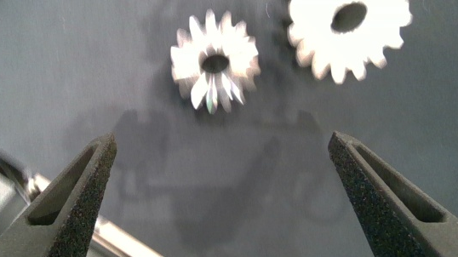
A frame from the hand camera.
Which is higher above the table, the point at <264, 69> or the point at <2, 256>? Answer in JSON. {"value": "point at <2, 256>"}
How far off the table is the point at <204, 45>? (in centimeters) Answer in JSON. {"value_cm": 2.5}
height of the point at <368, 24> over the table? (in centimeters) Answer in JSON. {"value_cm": 2.9}
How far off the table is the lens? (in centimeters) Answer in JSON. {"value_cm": 16.2}
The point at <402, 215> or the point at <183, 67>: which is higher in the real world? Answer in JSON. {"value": "point at <402, 215>"}
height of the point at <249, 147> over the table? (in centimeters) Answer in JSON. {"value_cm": 0.0}
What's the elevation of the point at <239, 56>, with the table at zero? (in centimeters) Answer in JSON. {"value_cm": 2.5}
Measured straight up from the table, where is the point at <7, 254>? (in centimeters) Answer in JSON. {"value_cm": 11.5}
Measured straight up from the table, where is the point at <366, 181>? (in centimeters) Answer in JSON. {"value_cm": 7.8}
